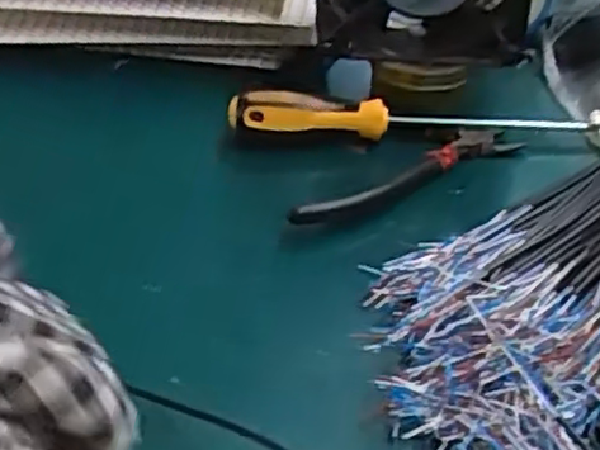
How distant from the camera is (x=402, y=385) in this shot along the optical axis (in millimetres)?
357

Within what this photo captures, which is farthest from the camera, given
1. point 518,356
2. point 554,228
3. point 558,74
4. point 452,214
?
point 558,74

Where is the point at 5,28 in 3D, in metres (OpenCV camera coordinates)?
(-0.184, -0.124, 0.572)

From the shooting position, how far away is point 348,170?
0.49m

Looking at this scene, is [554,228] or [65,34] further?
[65,34]

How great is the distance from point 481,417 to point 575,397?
0.132 feet

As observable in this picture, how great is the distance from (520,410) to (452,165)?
0.17 meters

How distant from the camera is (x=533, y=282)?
1.228ft

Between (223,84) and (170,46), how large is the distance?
1.77 inches

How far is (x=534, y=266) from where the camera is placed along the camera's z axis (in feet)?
1.25

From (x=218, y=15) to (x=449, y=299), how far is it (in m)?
0.25

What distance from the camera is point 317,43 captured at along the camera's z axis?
544 millimetres

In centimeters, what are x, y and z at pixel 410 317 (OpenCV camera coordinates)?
(4.7, 4.0, 37.8)

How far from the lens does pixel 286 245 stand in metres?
0.44

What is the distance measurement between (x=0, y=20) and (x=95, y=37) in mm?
61

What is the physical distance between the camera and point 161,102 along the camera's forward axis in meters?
0.54

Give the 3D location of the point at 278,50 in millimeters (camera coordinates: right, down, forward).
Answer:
(-13, -107, 546)

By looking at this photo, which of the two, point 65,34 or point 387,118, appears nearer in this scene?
point 387,118

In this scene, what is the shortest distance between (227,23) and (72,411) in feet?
1.25

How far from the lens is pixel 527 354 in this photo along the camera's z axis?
0.35 meters

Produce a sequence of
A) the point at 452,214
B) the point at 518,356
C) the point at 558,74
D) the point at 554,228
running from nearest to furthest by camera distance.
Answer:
the point at 518,356 < the point at 554,228 < the point at 452,214 < the point at 558,74

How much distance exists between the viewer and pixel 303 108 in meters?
0.49

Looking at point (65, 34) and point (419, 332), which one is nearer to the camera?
point (419, 332)
